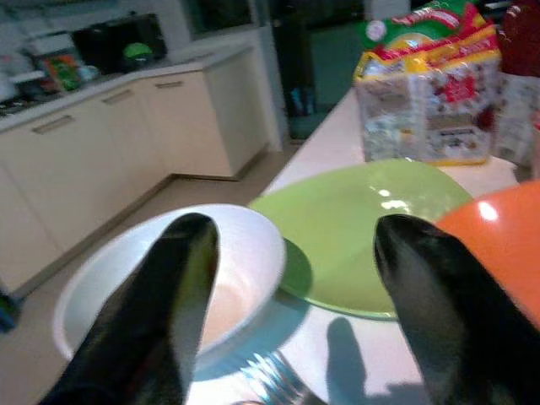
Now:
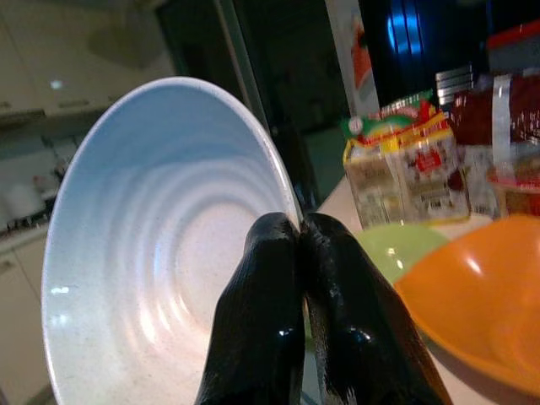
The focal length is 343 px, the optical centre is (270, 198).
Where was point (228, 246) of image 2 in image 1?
hidden
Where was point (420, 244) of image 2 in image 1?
[430, 189]
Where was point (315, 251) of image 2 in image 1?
on the gripper
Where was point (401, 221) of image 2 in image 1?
[410, 158]
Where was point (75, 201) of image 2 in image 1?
out of view
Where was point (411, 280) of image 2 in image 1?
hidden
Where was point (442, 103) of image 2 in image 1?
[491, 10]
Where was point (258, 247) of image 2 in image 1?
on the gripper
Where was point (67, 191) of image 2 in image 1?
out of view
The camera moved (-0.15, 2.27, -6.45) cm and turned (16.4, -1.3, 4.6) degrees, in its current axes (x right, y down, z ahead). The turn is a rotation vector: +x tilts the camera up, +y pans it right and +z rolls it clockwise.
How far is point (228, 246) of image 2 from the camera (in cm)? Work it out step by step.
Match in image 1: hidden, so can't triangulate
Depth ≈ 16.4 cm
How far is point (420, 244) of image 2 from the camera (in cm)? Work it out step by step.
Match in image 1: (430, 189)
Lens distortion: small
With the camera's turn undone = (430, 189) rotated by (-16.4, 1.3, -4.6) degrees = (447, 276)
Shift in y = 276 - 244 = 32 px
Pixels from centre = 276 - 198 = 78 px
Depth = (focal length × move down - pixels from centre × move ahead) / shift = (343 × 2.27 - 78 × (-6.45)) / 32 = (778.61 - (-503.1)) / 32 = 1281.71 / 32 = 40.1 cm
